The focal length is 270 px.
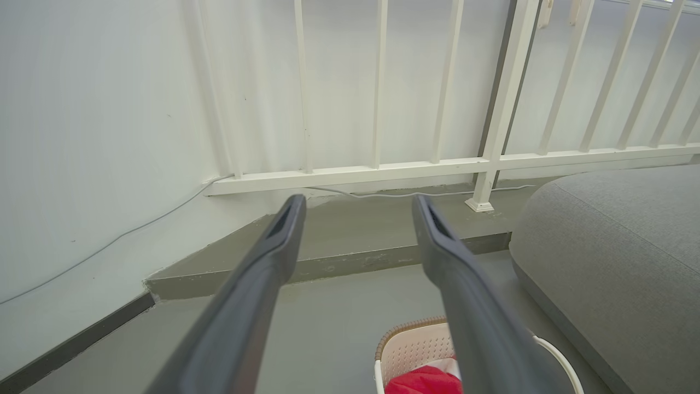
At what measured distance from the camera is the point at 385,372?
445 mm

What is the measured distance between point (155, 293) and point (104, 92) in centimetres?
48.9

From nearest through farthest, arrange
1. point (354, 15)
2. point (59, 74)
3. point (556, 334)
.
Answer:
point (59, 74), point (556, 334), point (354, 15)

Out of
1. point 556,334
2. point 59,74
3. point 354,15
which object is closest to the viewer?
point 59,74

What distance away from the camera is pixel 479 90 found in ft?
3.386

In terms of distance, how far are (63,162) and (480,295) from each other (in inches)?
26.59

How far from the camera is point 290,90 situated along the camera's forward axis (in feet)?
2.843

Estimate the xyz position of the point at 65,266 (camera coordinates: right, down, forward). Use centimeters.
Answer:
(-55.9, 15.8, 49.4)

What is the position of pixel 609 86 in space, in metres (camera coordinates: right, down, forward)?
(0.856, -0.332, 0.826)

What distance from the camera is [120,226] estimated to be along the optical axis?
55.9 centimetres

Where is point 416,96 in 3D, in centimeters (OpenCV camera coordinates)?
(25.5, -34.2, 99.8)

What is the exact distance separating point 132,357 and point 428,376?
619mm

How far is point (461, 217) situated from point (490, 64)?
0.598 metres

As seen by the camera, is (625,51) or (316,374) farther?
(625,51)

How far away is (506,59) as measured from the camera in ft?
2.466

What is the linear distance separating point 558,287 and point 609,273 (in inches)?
4.64

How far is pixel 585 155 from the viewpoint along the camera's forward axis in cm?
91.3

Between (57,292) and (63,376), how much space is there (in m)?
0.188

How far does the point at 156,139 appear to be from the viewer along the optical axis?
579mm

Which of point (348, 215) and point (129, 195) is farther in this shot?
point (348, 215)

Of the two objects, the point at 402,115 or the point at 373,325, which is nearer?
the point at 373,325

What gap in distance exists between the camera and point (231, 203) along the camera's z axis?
2.609ft

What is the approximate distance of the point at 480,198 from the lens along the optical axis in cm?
92.5
